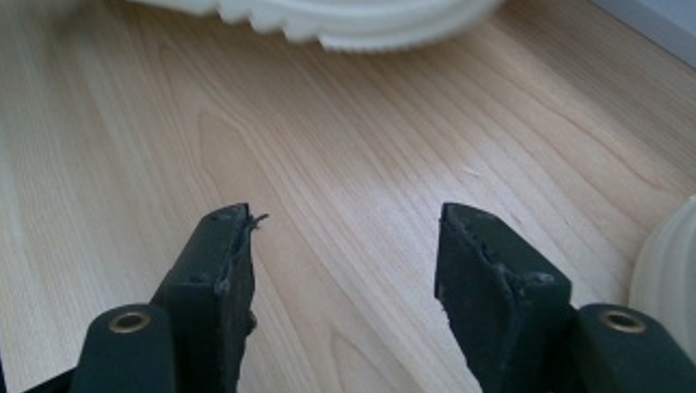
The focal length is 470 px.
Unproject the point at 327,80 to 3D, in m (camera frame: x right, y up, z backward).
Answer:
(-0.010, 0.055, -0.227)

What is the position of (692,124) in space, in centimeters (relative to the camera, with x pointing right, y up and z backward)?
(13.0, 2.7, -19.0)

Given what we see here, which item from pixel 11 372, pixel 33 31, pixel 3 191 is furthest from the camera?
pixel 33 31

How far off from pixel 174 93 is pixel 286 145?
0.242 feet

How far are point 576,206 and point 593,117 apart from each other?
0.041 metres

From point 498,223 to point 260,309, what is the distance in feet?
0.367

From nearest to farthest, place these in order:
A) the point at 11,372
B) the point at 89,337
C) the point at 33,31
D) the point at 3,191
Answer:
the point at 89,337 → the point at 11,372 → the point at 3,191 → the point at 33,31

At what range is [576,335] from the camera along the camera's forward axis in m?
0.071

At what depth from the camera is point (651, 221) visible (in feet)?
0.574

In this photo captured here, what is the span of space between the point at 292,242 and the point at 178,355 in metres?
0.120

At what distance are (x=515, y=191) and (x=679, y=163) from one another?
0.059m

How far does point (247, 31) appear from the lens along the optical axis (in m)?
0.251

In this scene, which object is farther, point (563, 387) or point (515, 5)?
point (515, 5)

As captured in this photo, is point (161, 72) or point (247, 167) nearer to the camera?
point (247, 167)

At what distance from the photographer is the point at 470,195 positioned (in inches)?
7.45

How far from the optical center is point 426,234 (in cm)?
18.4

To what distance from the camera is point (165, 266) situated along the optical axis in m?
0.193

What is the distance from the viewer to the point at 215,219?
9.4cm

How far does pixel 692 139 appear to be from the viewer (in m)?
0.187

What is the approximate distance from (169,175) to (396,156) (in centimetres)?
10.5

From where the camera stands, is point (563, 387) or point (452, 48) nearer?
point (563, 387)

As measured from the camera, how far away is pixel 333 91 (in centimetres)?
22.3

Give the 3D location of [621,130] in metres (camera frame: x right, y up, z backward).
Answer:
(0.106, 0.026, -0.193)
